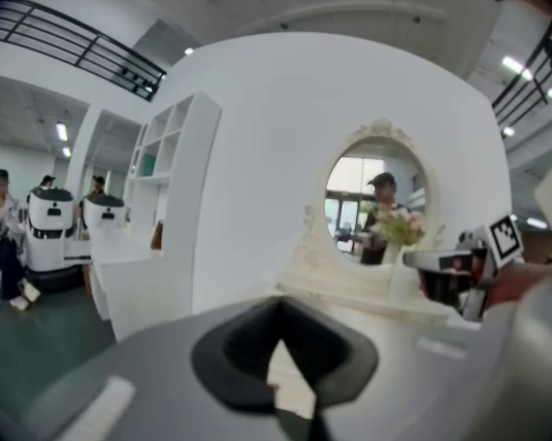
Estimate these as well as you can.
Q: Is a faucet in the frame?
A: No.
